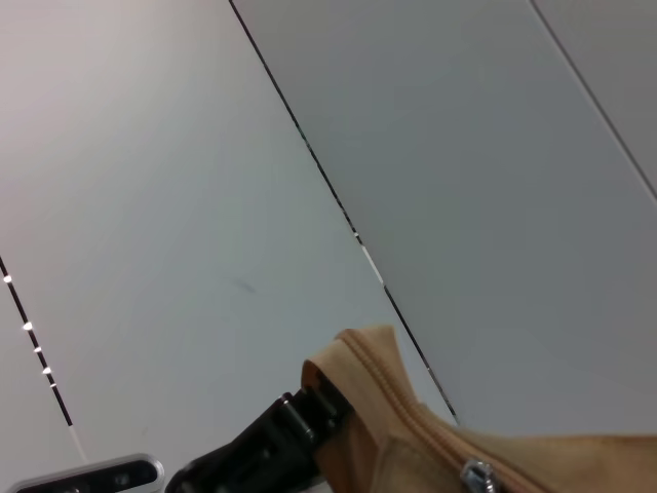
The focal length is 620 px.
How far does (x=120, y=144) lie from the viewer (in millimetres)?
765

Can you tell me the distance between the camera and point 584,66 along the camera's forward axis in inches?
20.14

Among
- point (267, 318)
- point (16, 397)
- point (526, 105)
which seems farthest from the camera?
point (267, 318)

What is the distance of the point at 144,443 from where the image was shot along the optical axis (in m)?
0.68

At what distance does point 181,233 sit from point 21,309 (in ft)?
0.63

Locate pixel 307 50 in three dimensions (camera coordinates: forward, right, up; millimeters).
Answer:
(776, -35, 245)

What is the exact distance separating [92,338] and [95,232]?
12.3cm

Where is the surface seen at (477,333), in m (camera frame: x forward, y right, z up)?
(0.716, 0.164, -0.098)

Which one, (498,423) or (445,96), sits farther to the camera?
(498,423)

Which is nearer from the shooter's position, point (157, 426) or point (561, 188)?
point (561, 188)

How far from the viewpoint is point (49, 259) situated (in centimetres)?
70.7

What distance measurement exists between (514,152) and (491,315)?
193 millimetres

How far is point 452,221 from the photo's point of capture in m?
0.69

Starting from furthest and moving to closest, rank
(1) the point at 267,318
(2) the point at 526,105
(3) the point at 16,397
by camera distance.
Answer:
(1) the point at 267,318 > (3) the point at 16,397 > (2) the point at 526,105

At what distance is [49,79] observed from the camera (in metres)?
0.76

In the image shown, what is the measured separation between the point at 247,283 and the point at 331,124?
22.6 centimetres

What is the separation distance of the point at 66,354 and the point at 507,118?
52.3 centimetres

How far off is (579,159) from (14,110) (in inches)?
24.66

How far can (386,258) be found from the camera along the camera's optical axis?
0.79m

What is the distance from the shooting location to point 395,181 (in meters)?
0.73

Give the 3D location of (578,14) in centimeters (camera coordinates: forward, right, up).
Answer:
(49.9, 19.3, 18.5)

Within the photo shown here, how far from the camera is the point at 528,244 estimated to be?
2.030 feet
